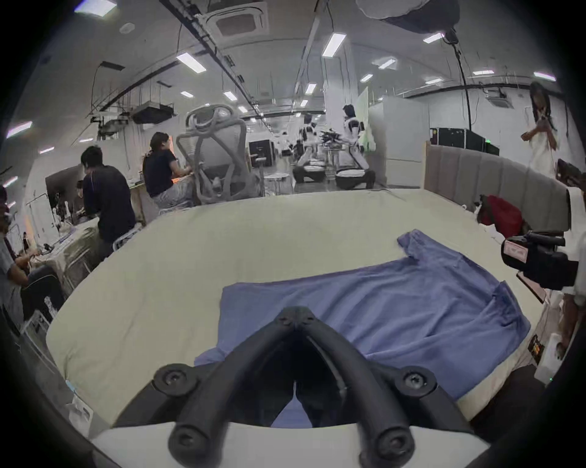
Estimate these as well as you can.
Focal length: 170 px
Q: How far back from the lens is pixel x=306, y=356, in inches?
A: 3 in
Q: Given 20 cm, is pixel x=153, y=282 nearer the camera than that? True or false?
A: false
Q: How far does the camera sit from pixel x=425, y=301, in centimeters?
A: 27 cm
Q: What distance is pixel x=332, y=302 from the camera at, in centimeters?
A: 31 cm
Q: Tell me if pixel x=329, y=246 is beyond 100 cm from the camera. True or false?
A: false
